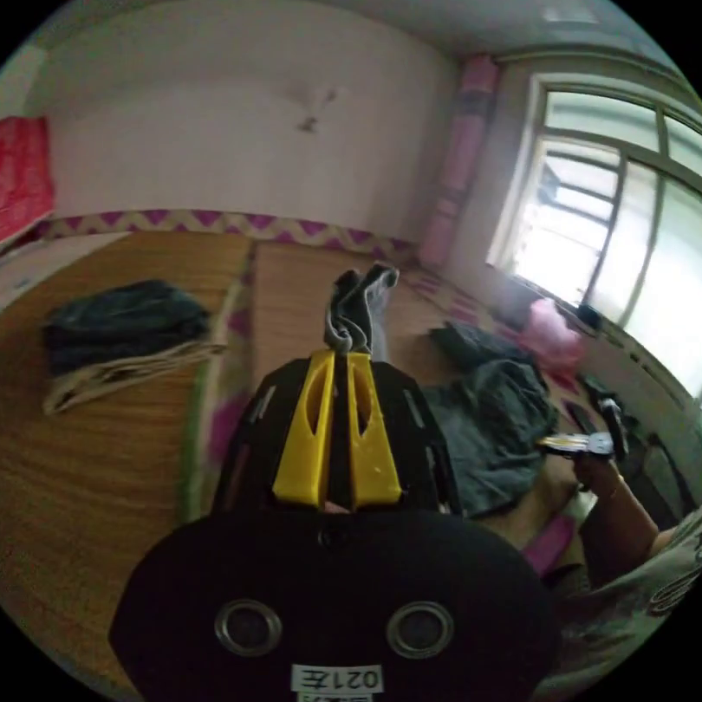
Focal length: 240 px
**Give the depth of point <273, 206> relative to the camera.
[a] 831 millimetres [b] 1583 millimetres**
b

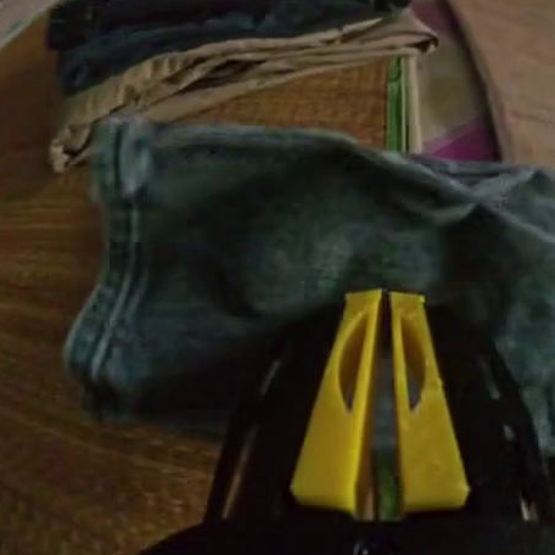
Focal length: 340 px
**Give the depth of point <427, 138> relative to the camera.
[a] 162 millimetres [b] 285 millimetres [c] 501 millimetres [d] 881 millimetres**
b

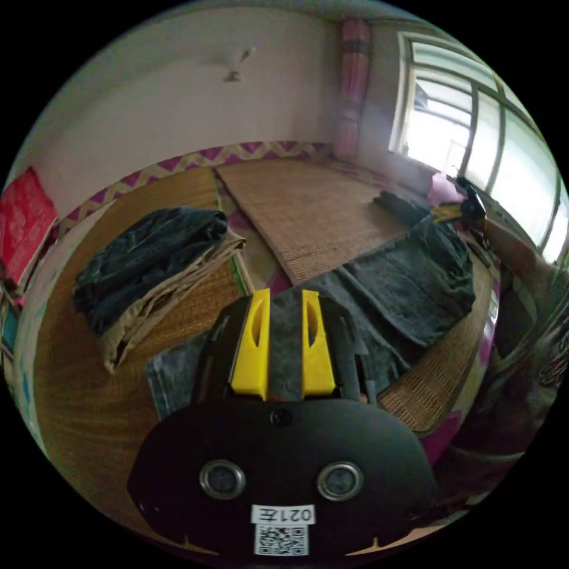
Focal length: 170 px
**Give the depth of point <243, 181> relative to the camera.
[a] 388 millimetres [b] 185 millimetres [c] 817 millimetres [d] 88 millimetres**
c

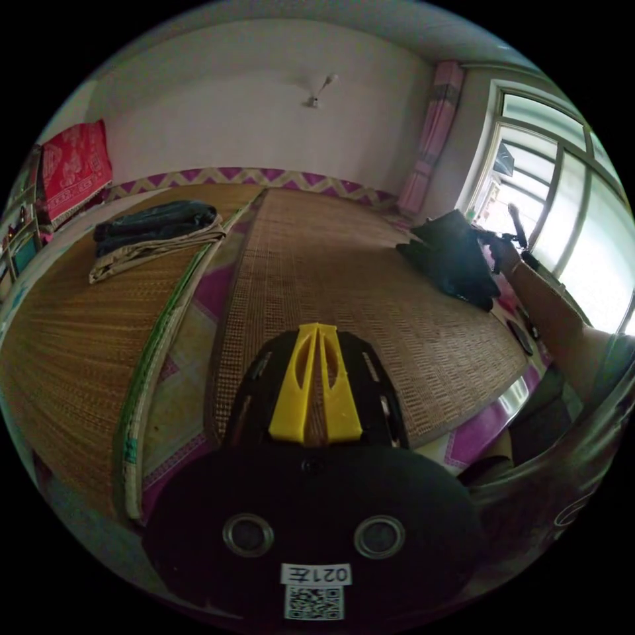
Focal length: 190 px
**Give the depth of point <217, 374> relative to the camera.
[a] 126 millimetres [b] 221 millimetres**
b

